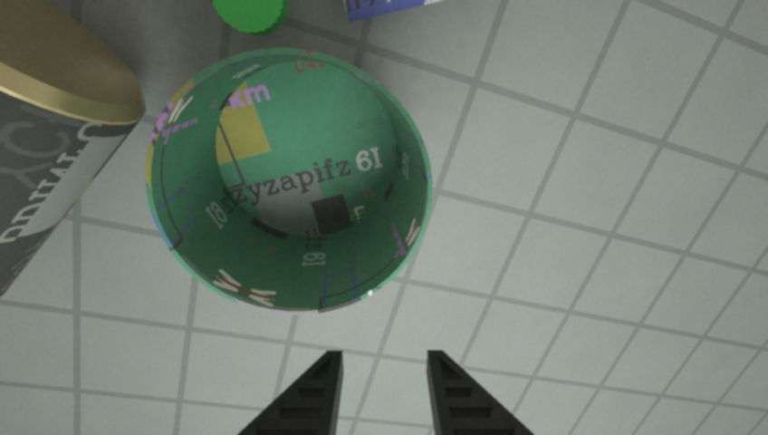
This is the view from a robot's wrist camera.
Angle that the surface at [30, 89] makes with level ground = 56 deg
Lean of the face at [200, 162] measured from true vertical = 2 deg
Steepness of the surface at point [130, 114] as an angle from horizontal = 89 deg
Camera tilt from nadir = 24 deg
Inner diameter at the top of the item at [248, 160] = 0.09 m
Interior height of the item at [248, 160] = 0.06 m
